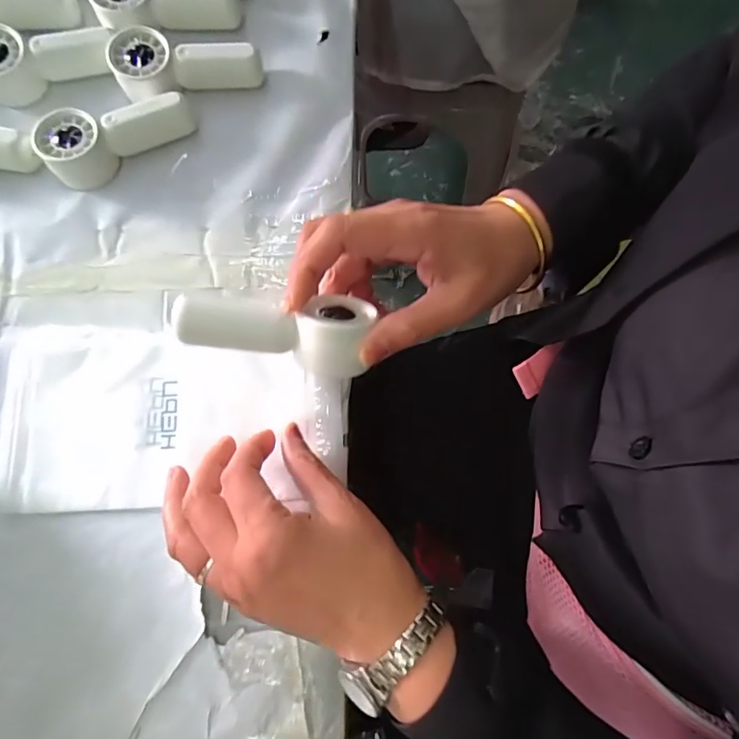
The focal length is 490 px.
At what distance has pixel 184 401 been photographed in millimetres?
344

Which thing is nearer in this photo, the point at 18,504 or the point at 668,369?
the point at 668,369

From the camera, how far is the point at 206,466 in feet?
0.94

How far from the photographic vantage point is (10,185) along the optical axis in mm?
378

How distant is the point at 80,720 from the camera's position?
0.30m

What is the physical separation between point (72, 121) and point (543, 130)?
3.771 ft

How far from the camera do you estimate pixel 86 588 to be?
0.32 metres

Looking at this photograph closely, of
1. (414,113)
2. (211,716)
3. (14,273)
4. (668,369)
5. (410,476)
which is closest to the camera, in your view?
(668,369)

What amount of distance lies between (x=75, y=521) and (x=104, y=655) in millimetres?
86

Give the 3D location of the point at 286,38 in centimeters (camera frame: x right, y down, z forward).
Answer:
(-6.8, -27.2, 40.7)

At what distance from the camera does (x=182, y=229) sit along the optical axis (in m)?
0.38

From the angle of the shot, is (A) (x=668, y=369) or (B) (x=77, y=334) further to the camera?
(B) (x=77, y=334)

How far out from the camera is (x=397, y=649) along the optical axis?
23.3 cm

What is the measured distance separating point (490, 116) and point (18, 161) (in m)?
0.64

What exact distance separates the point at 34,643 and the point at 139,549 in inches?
3.23

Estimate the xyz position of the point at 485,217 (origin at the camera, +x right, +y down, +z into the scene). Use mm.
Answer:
(67, -87, 282)

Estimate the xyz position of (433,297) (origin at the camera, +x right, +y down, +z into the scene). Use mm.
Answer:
(35, -39, 265)

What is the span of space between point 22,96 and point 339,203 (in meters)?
0.27

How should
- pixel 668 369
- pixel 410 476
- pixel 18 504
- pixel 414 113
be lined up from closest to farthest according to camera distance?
pixel 668 369 < pixel 18 504 < pixel 410 476 < pixel 414 113

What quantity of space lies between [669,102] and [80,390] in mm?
439

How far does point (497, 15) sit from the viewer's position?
0.57 m

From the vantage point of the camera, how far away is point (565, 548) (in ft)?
1.07

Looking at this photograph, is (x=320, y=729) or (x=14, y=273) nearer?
(x=320, y=729)
